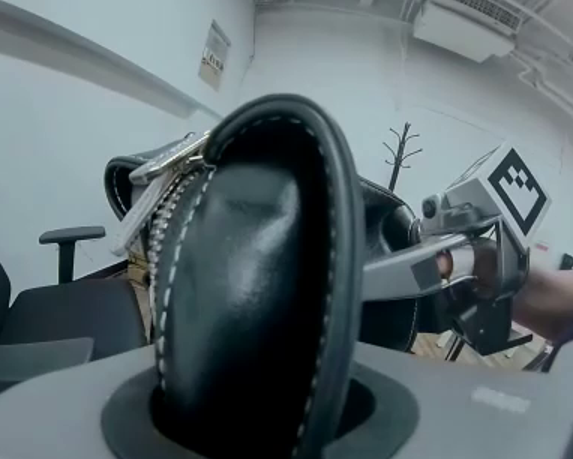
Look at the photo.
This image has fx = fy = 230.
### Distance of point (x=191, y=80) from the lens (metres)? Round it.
Estimated at 1.39 m.

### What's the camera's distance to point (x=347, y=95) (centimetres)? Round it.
It's roughly 208 cm from the lens.

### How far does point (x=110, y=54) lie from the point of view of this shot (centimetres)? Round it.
I'd say 74 cm.

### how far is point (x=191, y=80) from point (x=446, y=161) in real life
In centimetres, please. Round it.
approx 245 cm

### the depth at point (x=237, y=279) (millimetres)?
Its depth is about 69 mm.

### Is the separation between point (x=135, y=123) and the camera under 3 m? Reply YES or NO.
YES

